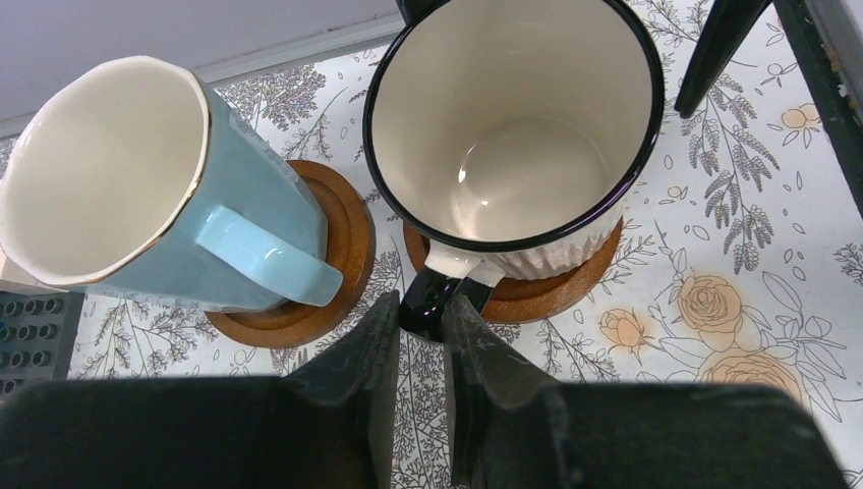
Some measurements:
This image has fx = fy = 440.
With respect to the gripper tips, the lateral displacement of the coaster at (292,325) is 72 mm to the left.
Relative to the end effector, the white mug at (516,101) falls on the right.
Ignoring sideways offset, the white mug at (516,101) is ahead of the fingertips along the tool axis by 88 mm.
